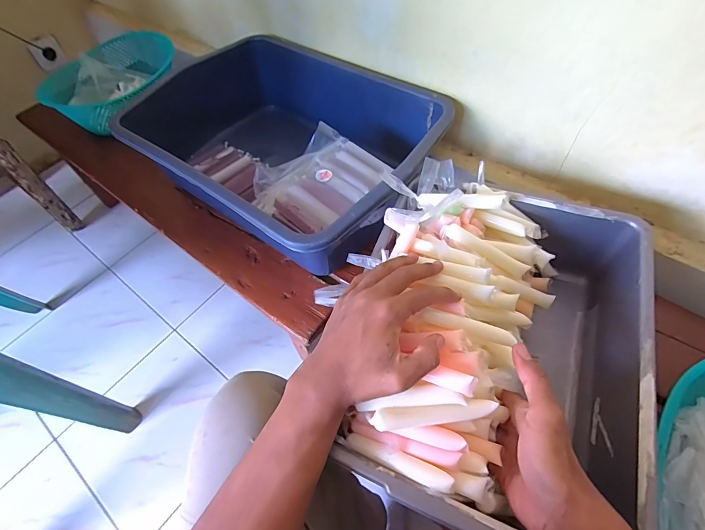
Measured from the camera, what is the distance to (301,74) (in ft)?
2.488

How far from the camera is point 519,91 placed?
0.537 meters

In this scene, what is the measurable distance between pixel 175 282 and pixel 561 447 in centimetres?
92.9

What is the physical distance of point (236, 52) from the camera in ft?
2.380

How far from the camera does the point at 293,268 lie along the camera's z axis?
1.984 feet

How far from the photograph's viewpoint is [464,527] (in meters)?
0.303

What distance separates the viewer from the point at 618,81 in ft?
1.498

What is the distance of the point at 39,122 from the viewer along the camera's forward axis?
911 mm

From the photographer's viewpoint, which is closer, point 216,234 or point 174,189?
point 216,234

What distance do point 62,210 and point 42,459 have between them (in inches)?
24.66

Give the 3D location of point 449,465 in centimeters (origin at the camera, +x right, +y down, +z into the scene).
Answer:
(8.5, 17.6, 32.6)

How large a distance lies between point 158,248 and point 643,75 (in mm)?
1080

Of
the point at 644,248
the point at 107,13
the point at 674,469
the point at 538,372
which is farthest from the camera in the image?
the point at 107,13

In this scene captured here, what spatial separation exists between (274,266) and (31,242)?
909 mm

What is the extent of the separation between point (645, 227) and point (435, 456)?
0.361m

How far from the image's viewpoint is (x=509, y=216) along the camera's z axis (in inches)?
18.60

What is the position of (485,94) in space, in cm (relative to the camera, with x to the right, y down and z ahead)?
(20.4, -26.1, 56.7)

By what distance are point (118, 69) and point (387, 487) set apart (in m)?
1.116

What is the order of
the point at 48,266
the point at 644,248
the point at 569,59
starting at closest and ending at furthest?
the point at 644,248 < the point at 569,59 < the point at 48,266

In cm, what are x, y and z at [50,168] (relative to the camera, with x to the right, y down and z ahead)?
(-101.5, -32.3, 124.7)

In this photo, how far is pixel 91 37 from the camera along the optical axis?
4.241 ft

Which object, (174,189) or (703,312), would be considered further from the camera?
(174,189)
